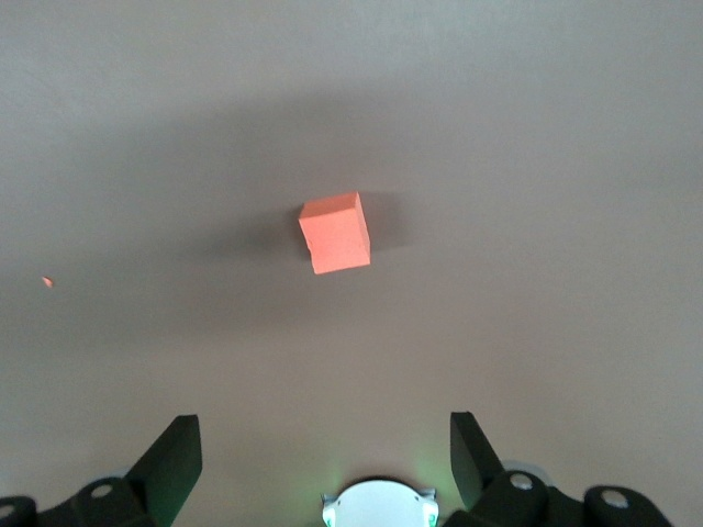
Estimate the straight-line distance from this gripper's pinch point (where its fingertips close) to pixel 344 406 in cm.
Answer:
46.4

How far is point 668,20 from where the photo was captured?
38.1 cm

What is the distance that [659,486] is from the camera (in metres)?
0.66

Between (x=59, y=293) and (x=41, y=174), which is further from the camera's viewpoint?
(x=59, y=293)

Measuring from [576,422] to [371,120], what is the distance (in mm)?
509

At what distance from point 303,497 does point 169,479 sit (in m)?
0.66

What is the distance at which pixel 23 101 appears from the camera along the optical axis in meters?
0.43

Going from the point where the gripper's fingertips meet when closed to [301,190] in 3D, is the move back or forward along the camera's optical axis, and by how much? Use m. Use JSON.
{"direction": "forward", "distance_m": 0.304}

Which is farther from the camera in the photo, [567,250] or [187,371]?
[187,371]

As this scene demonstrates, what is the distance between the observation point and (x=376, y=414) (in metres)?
0.61

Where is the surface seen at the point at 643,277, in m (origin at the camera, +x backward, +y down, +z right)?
(-0.498, 0.014, 0.341)

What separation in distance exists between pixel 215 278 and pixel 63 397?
0.33 m

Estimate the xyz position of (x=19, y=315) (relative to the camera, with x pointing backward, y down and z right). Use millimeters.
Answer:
(-553, 66, -440)

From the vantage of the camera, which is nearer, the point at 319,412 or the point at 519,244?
the point at 519,244

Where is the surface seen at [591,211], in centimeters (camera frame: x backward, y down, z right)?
(-46.5, -5.9, 26.1)

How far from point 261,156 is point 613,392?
1.813 ft

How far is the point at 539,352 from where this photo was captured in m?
0.55

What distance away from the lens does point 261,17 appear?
1.285 ft

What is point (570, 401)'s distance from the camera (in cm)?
58.7

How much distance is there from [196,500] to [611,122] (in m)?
0.81

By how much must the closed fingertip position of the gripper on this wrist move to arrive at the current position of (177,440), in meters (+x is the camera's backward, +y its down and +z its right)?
(0.033, -0.005, -0.044)

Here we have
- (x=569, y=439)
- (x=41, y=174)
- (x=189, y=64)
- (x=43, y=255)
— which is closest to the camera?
(x=189, y=64)

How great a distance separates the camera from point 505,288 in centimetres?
51.2

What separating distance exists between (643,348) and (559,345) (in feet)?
0.35

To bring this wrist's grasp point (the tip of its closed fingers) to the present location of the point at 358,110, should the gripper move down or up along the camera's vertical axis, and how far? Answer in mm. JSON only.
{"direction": "up", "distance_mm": 216}

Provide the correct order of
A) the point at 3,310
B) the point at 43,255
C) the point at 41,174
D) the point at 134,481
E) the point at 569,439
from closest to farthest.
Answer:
the point at 134,481 → the point at 41,174 → the point at 43,255 → the point at 3,310 → the point at 569,439

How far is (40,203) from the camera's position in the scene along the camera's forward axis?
483mm
